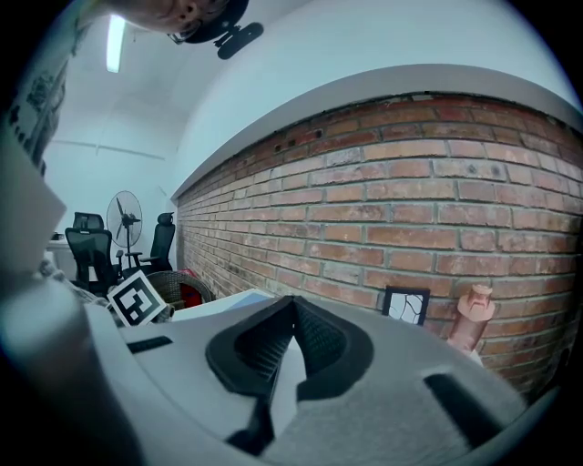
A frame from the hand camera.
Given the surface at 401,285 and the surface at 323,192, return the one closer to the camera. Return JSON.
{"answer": "surface at 401,285"}

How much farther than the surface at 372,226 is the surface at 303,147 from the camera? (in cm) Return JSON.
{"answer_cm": 13.3}

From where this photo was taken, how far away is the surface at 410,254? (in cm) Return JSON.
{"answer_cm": 27.6}

